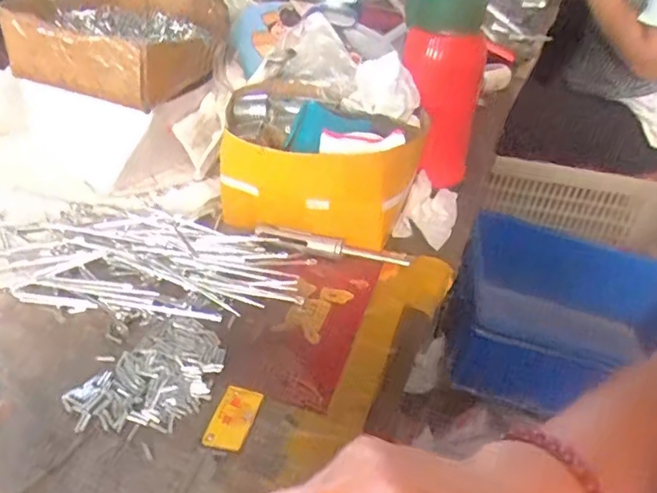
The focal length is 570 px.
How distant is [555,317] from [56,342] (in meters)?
0.904

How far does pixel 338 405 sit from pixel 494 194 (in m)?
1.065

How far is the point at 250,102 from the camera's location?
52.6cm

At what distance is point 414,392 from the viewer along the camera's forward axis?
907mm

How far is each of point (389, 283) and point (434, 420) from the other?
0.531 m

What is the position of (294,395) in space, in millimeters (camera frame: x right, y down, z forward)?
(-23, 98, 373)

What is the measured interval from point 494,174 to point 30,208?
3.306 feet

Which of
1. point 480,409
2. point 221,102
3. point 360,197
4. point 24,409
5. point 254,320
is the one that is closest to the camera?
point 24,409

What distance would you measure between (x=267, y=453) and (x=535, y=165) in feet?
3.636

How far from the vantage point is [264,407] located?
1.187 ft

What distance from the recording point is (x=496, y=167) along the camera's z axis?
1264mm

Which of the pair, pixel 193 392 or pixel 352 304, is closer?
pixel 193 392

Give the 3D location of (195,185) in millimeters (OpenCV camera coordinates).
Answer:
(-129, -60, 553)

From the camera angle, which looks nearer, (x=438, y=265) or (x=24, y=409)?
(x=24, y=409)

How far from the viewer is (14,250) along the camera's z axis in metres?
0.465

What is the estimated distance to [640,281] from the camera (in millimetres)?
1030

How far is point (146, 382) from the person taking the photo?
14.55 inches

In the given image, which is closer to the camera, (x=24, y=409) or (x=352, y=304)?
(x=24, y=409)

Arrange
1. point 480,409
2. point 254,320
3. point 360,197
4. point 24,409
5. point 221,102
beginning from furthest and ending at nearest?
point 480,409
point 221,102
point 360,197
point 254,320
point 24,409

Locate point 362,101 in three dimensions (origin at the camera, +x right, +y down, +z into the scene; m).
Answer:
(0.031, -0.132, 0.517)

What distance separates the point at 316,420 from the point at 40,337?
20.4cm

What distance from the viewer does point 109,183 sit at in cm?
55.7

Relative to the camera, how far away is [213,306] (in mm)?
432
